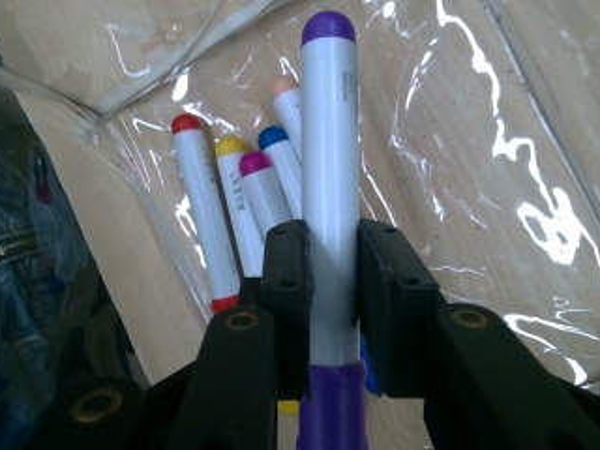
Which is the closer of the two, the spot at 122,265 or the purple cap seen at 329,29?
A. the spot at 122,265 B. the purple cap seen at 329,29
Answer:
B
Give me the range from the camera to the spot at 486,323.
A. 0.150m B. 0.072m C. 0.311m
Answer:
B
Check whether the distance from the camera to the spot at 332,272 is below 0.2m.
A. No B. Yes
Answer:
B
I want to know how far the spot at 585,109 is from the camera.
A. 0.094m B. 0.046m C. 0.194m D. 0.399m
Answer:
C
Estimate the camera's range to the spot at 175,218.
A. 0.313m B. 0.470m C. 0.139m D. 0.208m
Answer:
D
